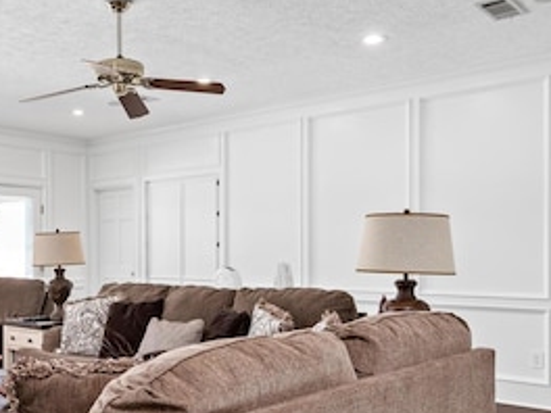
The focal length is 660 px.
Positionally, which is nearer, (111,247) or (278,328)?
(278,328)

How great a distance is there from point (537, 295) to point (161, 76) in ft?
11.1

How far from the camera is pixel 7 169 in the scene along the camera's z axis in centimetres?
739

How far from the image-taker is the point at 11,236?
25.0 ft

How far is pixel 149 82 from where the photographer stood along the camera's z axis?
358cm

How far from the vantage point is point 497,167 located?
17.9 ft

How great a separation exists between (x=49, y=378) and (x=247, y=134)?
550 cm

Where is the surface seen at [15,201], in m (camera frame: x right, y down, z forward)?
(-3.16, -0.07, 7.66)

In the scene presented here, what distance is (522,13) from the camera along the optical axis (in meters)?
4.34

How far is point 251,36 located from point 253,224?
2650 mm

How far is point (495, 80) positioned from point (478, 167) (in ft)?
2.22

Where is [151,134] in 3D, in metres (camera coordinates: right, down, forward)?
(-1.49, -0.84, 7.74)

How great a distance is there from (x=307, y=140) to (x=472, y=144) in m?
1.55

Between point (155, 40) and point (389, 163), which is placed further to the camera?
point (389, 163)

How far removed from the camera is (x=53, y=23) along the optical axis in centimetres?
409

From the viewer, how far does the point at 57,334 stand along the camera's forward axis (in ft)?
15.8

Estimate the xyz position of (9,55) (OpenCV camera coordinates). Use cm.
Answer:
(-195, -110, 468)

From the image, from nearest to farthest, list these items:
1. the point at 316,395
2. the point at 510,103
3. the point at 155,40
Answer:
the point at 316,395 → the point at 155,40 → the point at 510,103

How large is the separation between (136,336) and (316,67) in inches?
100

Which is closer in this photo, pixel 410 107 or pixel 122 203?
pixel 410 107

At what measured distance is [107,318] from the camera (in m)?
4.65

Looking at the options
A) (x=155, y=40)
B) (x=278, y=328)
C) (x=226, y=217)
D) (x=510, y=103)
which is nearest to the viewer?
(x=278, y=328)

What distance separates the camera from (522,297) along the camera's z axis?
525 centimetres
